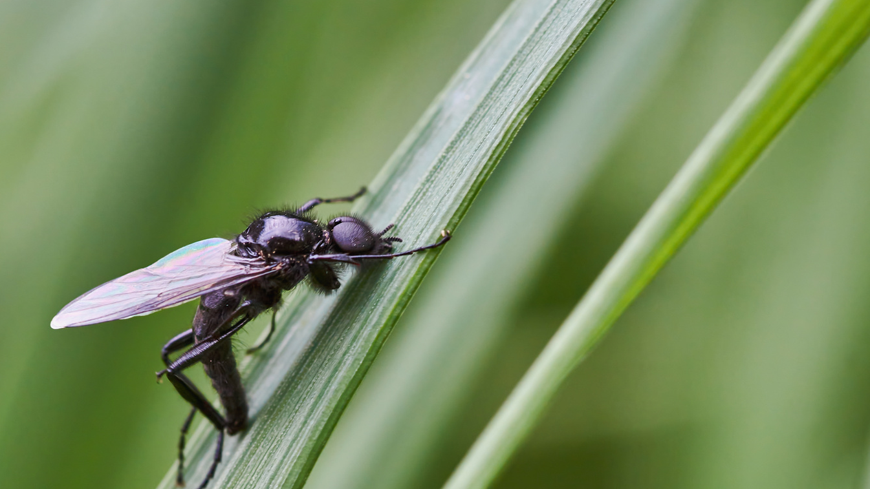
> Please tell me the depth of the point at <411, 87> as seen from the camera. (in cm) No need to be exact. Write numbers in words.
four centimetres
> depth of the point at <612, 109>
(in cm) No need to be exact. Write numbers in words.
three centimetres
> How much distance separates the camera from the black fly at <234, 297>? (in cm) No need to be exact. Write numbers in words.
three centimetres
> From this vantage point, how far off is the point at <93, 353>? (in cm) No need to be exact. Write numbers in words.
three centimetres
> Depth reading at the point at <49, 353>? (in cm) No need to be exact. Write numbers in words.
three centimetres
